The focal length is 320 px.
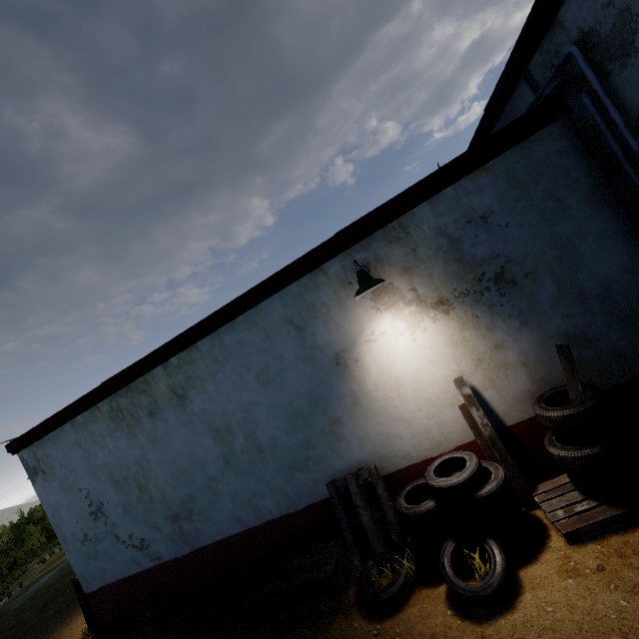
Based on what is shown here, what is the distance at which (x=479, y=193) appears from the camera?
412cm

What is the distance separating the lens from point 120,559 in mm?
6176

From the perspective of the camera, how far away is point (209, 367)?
5.34 meters

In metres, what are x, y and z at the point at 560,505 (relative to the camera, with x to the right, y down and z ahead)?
(2.69, 2.08, 3.57)

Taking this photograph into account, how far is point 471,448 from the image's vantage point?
4406mm

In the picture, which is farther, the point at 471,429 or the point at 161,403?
the point at 161,403

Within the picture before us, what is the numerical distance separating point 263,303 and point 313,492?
310 centimetres

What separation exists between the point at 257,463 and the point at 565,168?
5976 mm

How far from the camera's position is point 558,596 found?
113 inches

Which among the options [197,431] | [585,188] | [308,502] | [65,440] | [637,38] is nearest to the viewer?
[637,38]

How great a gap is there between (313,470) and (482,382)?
112 inches

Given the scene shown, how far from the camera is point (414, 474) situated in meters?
4.63

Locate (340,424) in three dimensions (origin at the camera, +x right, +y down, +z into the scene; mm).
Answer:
(325, 1597, 4844)

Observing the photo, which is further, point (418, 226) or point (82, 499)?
point (82, 499)

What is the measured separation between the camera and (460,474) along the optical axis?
3607mm

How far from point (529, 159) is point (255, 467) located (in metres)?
5.90

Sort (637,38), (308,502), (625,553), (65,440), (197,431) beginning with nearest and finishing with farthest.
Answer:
(637,38)
(625,553)
(308,502)
(197,431)
(65,440)

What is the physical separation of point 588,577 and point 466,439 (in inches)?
67.2

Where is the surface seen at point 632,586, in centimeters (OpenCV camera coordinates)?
(262, 223, 267)

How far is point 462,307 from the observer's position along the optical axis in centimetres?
429

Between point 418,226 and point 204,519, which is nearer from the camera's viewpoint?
point 418,226

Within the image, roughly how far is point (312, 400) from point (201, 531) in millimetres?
3263

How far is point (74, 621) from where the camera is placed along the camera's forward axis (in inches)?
305
